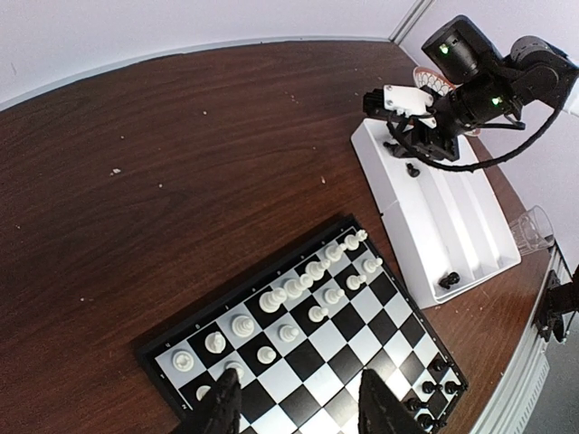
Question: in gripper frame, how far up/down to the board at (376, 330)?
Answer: 14.5 cm down.

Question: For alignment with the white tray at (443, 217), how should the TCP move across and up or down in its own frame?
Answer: 21.3 cm right, 7.3 cm down.

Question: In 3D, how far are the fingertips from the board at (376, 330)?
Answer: ~24.2 cm.

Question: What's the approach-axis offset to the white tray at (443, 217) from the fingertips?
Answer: ~32.5 cm.

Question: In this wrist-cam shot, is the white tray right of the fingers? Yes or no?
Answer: Yes.

